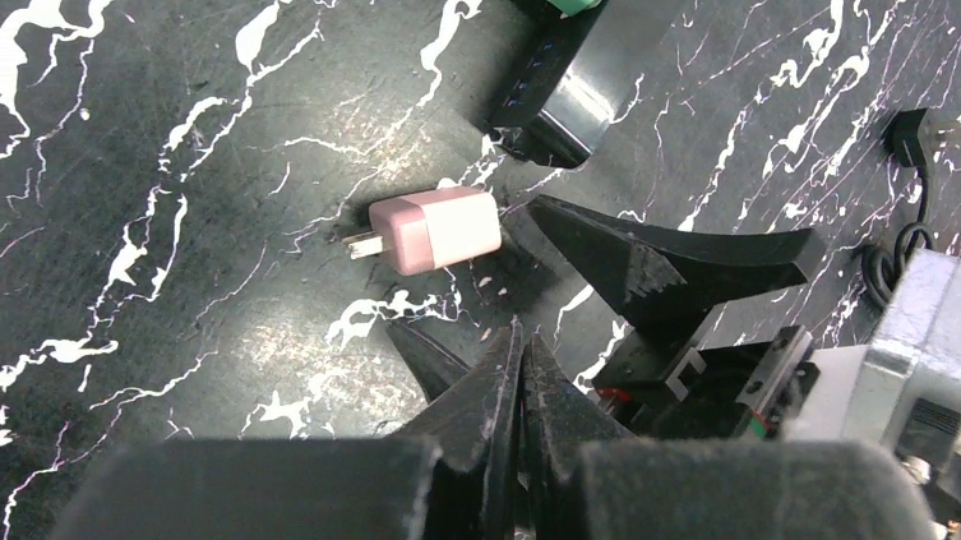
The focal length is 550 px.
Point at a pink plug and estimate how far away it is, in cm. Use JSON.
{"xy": [432, 231], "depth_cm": 21.8}
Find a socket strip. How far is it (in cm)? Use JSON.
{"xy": [559, 97], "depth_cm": 22.3}
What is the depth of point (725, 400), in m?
0.193
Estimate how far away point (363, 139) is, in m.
0.239
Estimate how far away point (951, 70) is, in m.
0.426
